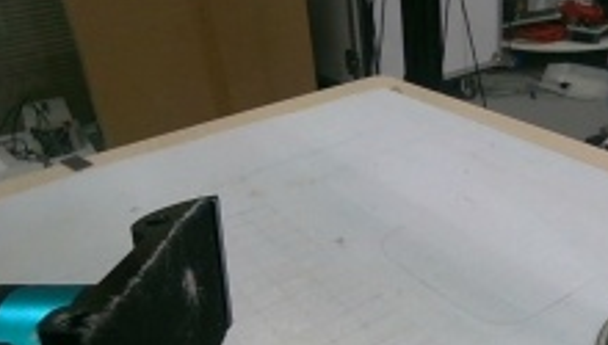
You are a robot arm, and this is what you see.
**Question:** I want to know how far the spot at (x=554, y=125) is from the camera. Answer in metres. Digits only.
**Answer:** 2.254

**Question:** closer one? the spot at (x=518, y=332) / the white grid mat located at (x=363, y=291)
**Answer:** spot at (x=518, y=332)

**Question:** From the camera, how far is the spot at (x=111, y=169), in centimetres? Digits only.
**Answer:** 67.5

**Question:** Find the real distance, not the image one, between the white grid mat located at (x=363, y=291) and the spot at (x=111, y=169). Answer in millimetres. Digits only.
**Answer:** 371

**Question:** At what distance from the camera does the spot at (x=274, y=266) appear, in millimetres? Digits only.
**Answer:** 453

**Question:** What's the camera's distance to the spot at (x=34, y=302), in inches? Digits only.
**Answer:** 3.0

